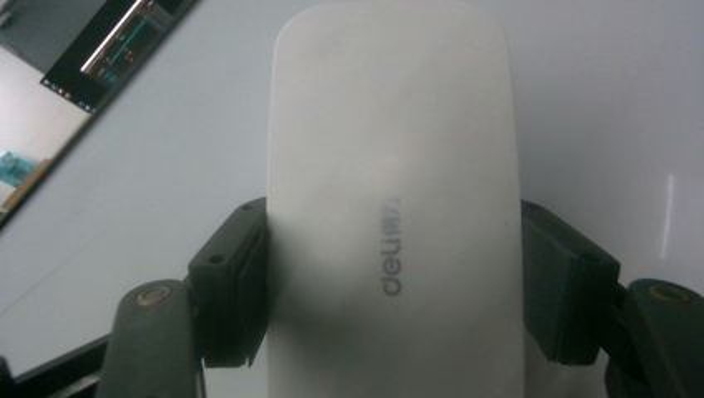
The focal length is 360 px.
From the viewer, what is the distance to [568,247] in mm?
72

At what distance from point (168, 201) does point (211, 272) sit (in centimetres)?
7.0

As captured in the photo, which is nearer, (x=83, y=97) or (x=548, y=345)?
(x=548, y=345)

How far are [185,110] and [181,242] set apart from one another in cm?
4.7

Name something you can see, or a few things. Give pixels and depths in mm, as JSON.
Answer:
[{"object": "white eraser", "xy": [391, 206], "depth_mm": 88}]

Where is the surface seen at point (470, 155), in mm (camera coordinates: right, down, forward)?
(29, -11, 90)

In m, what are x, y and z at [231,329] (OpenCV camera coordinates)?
(-0.024, 0.026, 0.071)

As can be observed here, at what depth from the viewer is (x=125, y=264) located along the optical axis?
0.12 metres

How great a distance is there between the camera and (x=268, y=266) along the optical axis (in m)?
0.09

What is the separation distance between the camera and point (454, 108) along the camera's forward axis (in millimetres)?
91

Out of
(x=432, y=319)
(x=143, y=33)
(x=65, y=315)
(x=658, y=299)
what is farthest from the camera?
(x=143, y=33)

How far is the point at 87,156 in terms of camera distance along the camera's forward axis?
126mm

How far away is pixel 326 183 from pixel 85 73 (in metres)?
1.71

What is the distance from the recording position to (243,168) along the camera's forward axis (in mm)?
128

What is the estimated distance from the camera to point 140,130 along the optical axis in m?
0.13

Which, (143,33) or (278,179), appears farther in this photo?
(143,33)

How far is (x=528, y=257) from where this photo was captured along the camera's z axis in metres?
0.08
